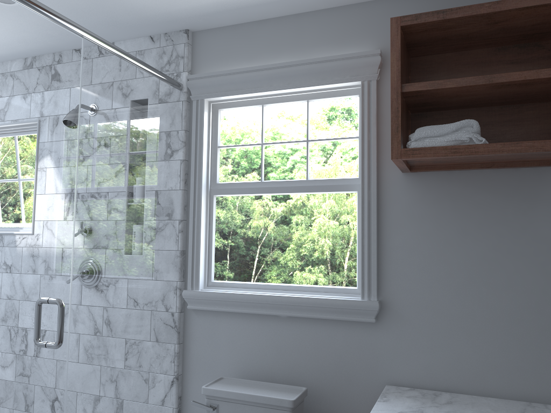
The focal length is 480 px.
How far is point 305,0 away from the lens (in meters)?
2.30

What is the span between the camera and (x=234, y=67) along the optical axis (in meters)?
2.54

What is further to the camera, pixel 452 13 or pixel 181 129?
pixel 181 129

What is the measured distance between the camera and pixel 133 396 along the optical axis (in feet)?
14.3

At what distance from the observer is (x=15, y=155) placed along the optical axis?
520 centimetres

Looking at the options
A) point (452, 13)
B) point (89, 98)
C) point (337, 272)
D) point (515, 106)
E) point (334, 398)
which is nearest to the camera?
point (452, 13)

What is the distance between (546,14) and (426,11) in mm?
560

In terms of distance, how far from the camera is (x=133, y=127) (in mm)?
5852

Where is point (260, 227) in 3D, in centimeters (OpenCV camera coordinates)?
(-48, 65, 1498)

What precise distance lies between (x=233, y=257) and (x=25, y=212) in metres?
10.0

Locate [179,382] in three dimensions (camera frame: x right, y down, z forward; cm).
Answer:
(-50, 92, 248)

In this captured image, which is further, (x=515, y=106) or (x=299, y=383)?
(x=299, y=383)

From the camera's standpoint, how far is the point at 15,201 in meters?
5.01

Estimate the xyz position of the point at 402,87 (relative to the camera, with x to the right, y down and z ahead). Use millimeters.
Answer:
(495, -463, 1864)

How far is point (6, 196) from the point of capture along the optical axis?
5016 millimetres

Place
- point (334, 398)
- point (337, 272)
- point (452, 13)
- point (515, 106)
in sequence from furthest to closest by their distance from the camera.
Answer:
point (337, 272) > point (334, 398) > point (515, 106) > point (452, 13)

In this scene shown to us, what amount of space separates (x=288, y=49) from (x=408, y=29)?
0.71 metres

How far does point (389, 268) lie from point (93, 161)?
13.7ft

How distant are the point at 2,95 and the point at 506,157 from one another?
542 centimetres

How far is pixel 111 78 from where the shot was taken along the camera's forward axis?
5.95 meters

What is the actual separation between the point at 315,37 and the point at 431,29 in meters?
0.66

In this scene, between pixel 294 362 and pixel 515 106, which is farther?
pixel 294 362

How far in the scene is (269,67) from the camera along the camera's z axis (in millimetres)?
2408
